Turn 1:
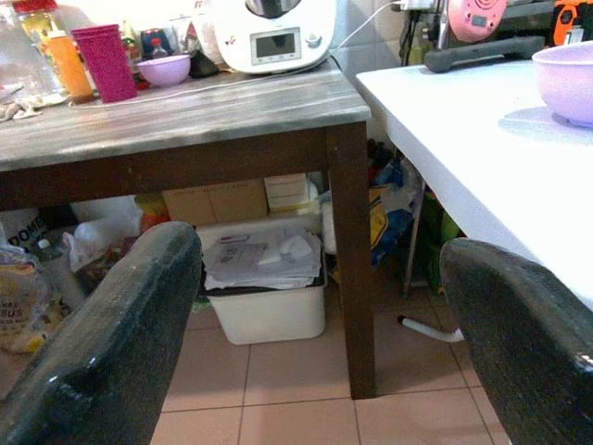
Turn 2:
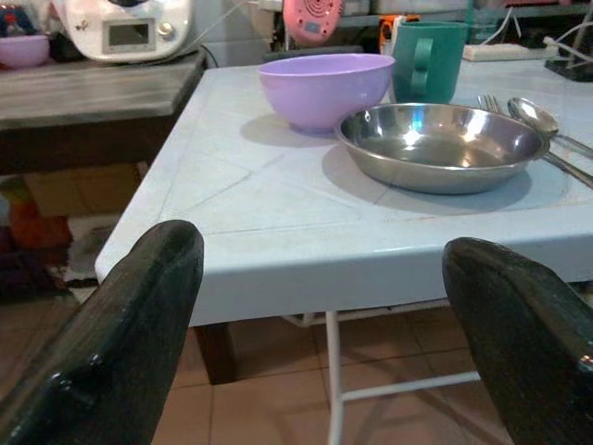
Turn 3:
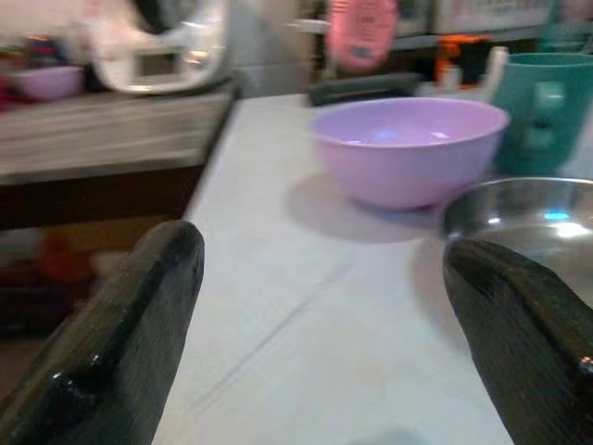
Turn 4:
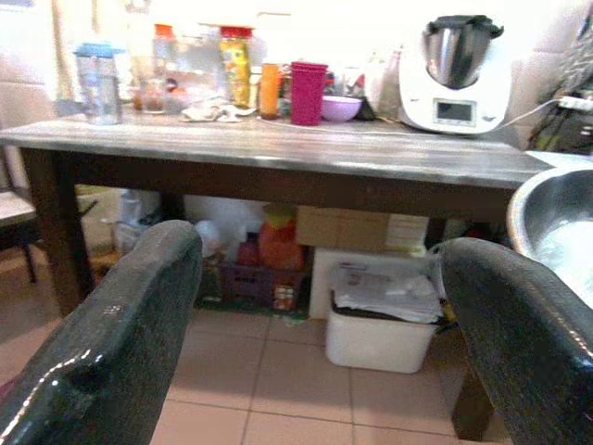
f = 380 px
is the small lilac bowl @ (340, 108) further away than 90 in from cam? no
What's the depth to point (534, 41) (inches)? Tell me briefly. The depth is 43.6 in.
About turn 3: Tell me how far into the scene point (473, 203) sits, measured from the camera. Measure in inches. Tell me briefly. 9.5 in.
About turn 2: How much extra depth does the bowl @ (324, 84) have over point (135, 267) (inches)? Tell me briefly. It's 10.5 in deeper.
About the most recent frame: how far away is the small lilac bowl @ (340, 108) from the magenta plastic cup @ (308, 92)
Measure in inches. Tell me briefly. 5.7 in or so.
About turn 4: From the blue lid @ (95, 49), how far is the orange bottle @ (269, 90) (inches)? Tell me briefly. approx 16.1 in
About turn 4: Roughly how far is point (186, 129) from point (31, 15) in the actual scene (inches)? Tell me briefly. I'd say 30.5 in.
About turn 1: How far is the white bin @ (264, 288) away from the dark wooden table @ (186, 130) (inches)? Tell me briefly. Around 19.3 in.
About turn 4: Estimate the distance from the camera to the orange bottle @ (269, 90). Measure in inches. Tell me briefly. About 39.5 in from the camera.
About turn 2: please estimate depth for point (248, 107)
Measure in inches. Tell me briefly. 20.3 in.
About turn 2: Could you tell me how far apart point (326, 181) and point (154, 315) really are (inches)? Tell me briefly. I get 9.5 in.
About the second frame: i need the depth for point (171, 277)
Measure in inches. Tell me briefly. Somewhere near 3.0 in.
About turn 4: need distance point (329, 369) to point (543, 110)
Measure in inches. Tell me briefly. Around 39.7 in, point to point.
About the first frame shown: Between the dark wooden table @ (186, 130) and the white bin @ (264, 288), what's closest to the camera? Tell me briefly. Closer: the dark wooden table
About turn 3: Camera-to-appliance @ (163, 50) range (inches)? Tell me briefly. Roughly 30.7 in from the viewpoint.
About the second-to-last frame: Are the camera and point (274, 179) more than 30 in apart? no
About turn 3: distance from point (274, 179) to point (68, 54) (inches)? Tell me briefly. It comes to 35.5 in.
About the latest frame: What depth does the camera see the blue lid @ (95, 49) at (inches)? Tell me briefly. About 30.6 in from the camera.
